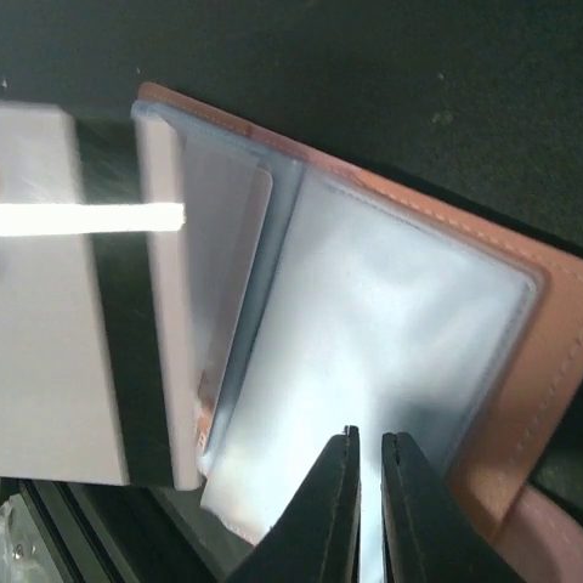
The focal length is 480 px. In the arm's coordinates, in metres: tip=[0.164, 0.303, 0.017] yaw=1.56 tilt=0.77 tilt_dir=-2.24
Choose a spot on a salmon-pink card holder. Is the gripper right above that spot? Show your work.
Salmon-pink card holder: at (556, 352)
Spot straight below the gripper: (380, 453)
Gap right in the picture ≈ 0.034 m
Gap up in the picture ≈ 0.023 m
Picture right, in the arm's axes = (cos(yaw), sin(yaw)) = (cos(1.56), sin(1.56)) = (0.011, 1.000)
Picture up, in the arm's axes = (-sin(yaw), cos(yaw)) = (-1.000, 0.011)
Move = gap right * picture right + gap up * picture up = 0.034 * (0.011, 1.000) + 0.023 * (-1.000, 0.011) = (-0.023, 0.034) m
Target = tip + move = (0.164, 0.303) + (-0.023, 0.034) = (0.141, 0.337) m
Distance to move = sqrt((-0.023)^2 + 0.034^2) = 0.041 m
Lined up (within 0.02 m)? 0.041 >= 0.02, so no
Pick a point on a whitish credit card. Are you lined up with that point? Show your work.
Whitish credit card: at (34, 316)
Spot straight below the gripper: (380, 453)
Gap right in the picture ≈ -0.053 m
Gap up in the picture ≈ 0.029 m
Picture right, in the arm's axes = (cos(yaw), sin(yaw)) = (cos(1.56), sin(1.56)) = (0.011, 1.000)
Picture up, in the arm's axes = (-sin(yaw), cos(yaw)) = (-1.000, 0.011)
Move = gap right * picture right + gap up * picture up = -0.053 * (0.011, 1.000) + 0.029 * (-1.000, 0.011) = (-0.030, -0.053) m
Target = tip + move = (0.164, 0.303) + (-0.030, -0.053) = (0.134, 0.250) m
Distance to move = sqrt((-0.030)^2 + (-0.053)^2) = 0.061 m
Lined up (within 0.02 m)? 0.061 >= 0.02, so no
